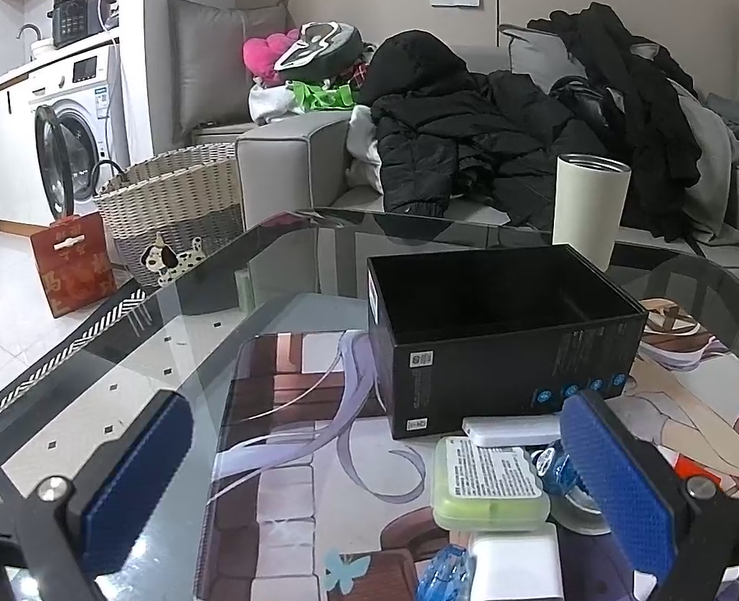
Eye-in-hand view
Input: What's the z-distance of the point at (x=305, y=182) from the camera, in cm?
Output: 88.6
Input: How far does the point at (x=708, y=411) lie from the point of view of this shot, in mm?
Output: 258
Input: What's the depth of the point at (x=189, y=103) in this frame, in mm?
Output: 1282
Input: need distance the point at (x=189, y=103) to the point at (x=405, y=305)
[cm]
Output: 130.6
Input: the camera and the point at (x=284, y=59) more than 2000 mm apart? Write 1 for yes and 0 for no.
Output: 0
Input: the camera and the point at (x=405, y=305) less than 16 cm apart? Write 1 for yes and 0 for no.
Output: 0
